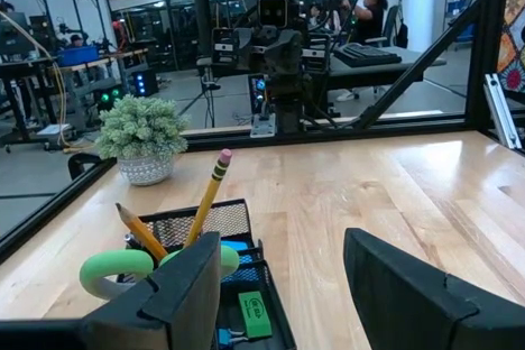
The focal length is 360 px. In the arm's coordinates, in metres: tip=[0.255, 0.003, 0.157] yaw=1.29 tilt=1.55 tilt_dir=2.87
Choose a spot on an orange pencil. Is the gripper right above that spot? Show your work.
Orange pencil: at (129, 219)
Going straight down, the gripper lands: below the picture
Gap right in the picture ≈ -0.076 m
Gap up in the picture ≈ 0.077 m
Picture right, in the arm's axes = (cos(yaw), sin(yaw)) = (cos(1.29), sin(1.29)) = (0.277, 0.961)
Picture up, in the arm's axes = (-sin(yaw), cos(yaw)) = (-0.961, 0.277)
Move = gap right × picture right + gap up × picture up = -0.076 × (0.277, 0.961) + 0.077 × (-0.961, 0.277) = (-0.095, -0.052) m
New position = tip + move = (0.255, 0.003) + (-0.095, -0.052) = (0.160, -0.049) m
Distance to move = √((-0.095)² + (-0.052)²) = 0.108 m
Lined up (within 0.02 m)? 0.108 ≥ 0.02, so no
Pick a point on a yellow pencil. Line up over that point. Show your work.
Yellow pencil: at (224, 157)
Going straight down, the gripper lands: below the picture
Gap right in the picture ≈ -0.026 m
Gap up in the picture ≈ 0.118 m
Picture right, in the arm's axes = (cos(yaw), sin(yaw)) = (cos(1.29), sin(1.29)) = (0.277, 0.961)
Picture up, in the arm's axes = (-sin(yaw), cos(yaw)) = (-0.961, 0.277)
Move = gap right × picture right + gap up × picture up = -0.026 × (0.277, 0.961) + 0.118 × (-0.961, 0.277) = (-0.121, 0.008) m
New position = tip + move = (0.255, 0.003) + (-0.121, 0.008) = (0.134, 0.011) m
Distance to move = √((-0.121)² + 0.008²) = 0.121 m
Lined up already (within 0.02 m)? 0.121 ≥ 0.02, so no
